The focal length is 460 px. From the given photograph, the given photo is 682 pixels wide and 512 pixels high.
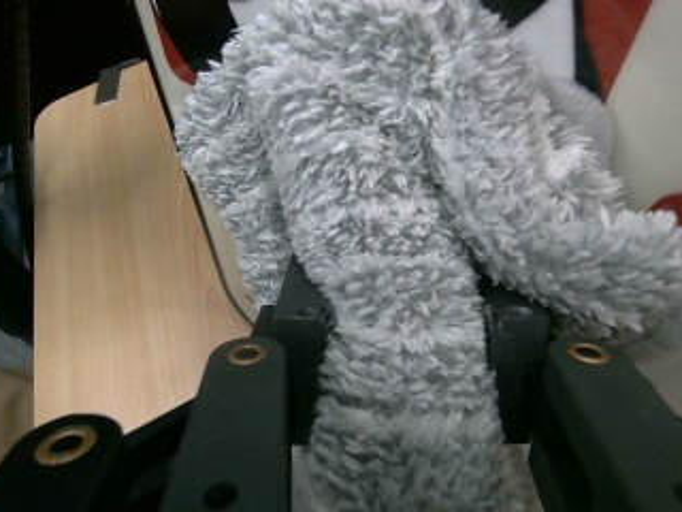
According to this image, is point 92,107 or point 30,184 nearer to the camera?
point 30,184

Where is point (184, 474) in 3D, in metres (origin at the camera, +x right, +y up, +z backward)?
(-0.017, -0.024, -0.051)

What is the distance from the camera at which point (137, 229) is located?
33.9cm

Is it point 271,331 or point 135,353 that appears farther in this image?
point 135,353

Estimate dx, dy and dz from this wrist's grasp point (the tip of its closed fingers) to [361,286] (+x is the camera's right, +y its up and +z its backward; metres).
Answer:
(-0.008, 0.003, 0.032)

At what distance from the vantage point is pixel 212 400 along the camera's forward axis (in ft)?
0.208

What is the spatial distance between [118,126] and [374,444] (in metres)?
0.404

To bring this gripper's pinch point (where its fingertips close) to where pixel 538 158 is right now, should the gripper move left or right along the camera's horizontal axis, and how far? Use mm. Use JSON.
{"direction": "right", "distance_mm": 23}

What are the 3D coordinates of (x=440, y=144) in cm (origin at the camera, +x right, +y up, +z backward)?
(1.8, 2.0, -8.2)

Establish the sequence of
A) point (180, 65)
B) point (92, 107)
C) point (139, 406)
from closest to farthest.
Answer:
1. point (180, 65)
2. point (139, 406)
3. point (92, 107)

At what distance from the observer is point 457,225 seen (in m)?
0.083

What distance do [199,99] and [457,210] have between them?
0.190 feet

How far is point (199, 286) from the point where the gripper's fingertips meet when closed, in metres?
0.216

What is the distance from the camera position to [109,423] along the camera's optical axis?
6.2cm

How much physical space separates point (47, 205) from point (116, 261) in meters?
0.098

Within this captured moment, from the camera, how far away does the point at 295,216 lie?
87mm

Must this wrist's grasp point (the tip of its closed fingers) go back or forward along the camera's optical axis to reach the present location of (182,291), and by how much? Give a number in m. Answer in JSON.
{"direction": "forward", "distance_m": 0.192}

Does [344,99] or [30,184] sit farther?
[30,184]

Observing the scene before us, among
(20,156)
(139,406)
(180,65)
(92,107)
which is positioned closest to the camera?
(180,65)

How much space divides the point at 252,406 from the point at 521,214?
53mm

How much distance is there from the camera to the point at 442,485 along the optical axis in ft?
0.241

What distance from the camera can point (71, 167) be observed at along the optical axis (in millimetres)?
389

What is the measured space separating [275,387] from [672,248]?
67 millimetres

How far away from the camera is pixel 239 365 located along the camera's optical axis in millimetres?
71

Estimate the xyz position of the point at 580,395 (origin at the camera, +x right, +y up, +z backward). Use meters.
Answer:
(0.033, -0.019, -0.063)

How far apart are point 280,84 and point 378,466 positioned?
0.226 ft

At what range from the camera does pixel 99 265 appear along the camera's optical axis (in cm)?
33.2
